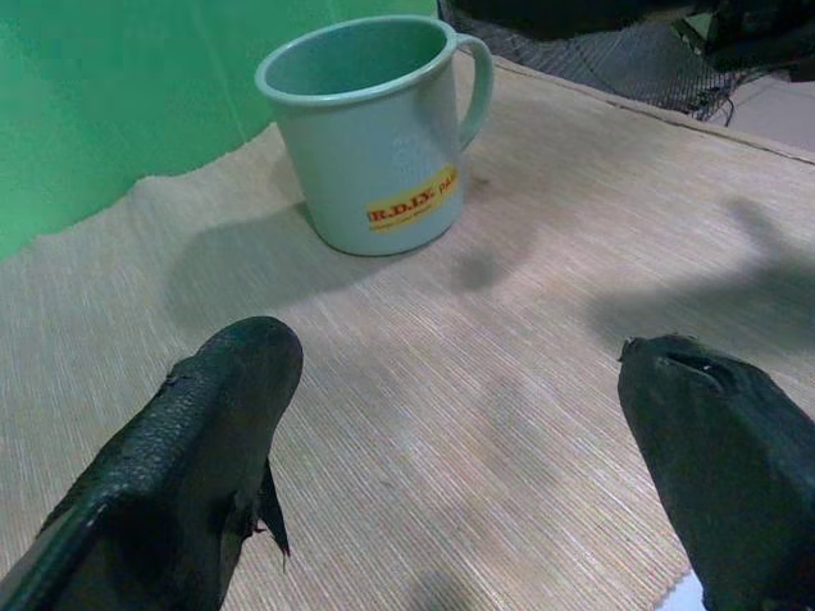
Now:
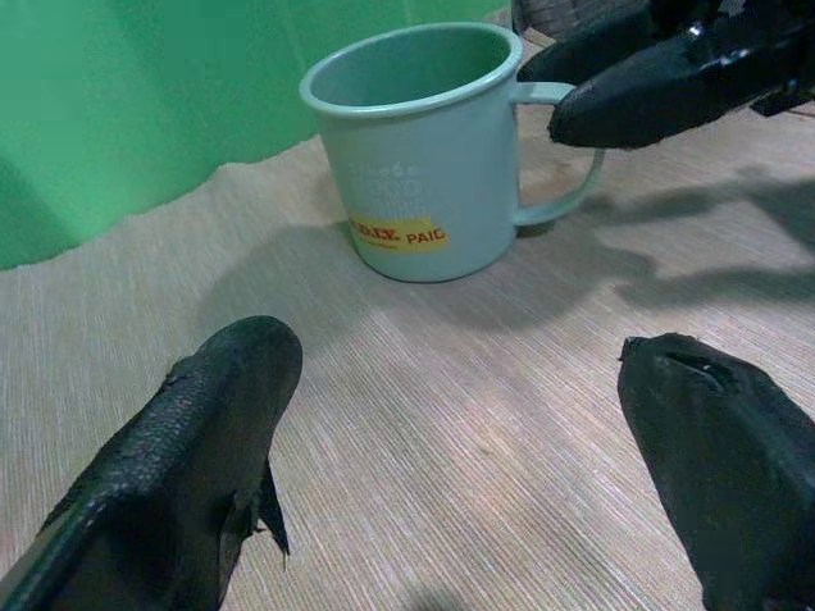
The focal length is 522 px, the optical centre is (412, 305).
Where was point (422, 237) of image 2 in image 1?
moved
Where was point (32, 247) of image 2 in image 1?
out of view
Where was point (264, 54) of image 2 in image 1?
[180, 68]
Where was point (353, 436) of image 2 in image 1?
hidden
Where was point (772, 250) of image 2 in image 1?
[665, 267]
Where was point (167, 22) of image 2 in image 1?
[69, 37]
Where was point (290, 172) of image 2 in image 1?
[211, 188]
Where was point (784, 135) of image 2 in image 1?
[684, 151]
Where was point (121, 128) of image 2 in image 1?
[26, 147]
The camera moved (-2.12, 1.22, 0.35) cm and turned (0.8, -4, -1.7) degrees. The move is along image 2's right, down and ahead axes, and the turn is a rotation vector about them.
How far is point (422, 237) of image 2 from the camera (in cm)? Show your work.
Match in image 1: it moved, so can't triangulate
Depth by eye ≈ 20.6 cm
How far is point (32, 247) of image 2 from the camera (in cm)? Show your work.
Match in image 1: out of view, so can't triangulate
Depth by eye ≈ 29.0 cm
